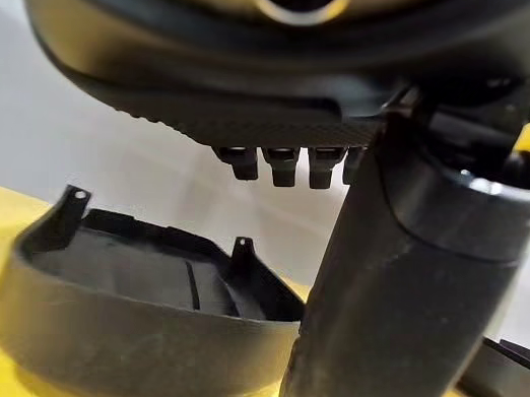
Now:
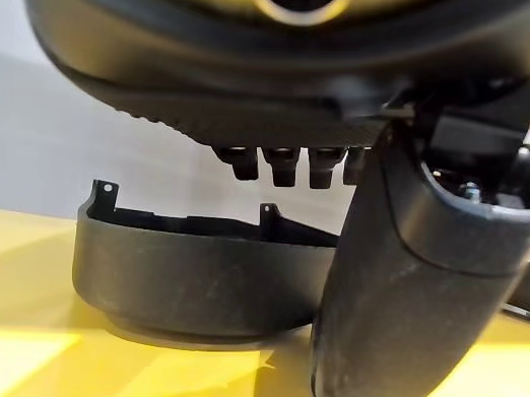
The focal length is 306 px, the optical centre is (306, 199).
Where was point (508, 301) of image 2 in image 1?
hidden
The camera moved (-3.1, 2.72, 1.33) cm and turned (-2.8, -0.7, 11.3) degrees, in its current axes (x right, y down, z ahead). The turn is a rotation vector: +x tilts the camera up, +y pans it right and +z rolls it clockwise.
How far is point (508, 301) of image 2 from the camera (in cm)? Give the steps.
Same point in image 1: hidden, so can't triangulate
Depth by eye ≈ 35.0 cm
